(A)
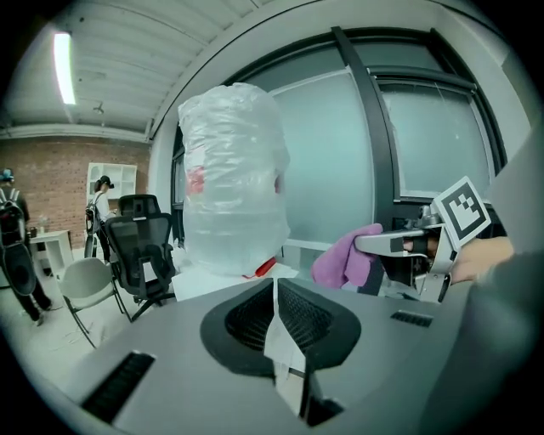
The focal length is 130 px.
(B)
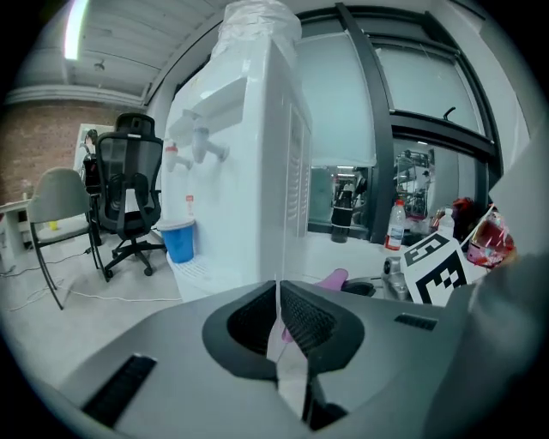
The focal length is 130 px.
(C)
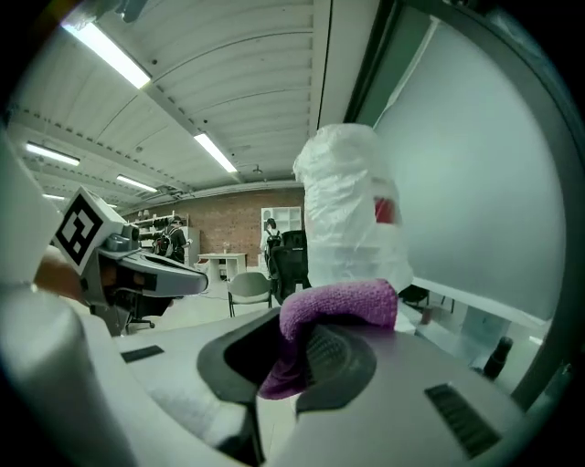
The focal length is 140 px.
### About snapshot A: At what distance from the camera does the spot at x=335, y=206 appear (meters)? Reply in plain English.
0.691 meters, roughly.

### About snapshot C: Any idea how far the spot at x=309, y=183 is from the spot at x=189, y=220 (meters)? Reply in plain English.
They're about 4.728 meters apart.

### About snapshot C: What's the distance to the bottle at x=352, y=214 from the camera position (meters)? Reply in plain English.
Its depth is about 0.258 meters.

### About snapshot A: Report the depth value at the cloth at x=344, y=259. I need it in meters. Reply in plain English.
The camera is 0.198 meters from the cloth at x=344, y=259.

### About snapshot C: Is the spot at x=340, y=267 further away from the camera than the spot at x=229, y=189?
no

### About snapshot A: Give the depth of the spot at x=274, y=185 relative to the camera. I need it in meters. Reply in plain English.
Roughly 0.285 meters from the viewpoint.

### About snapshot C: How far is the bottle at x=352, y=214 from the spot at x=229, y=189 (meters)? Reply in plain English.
Around 3.849 meters, point to point.

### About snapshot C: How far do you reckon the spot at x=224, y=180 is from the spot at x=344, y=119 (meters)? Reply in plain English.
I get 3.274 meters.

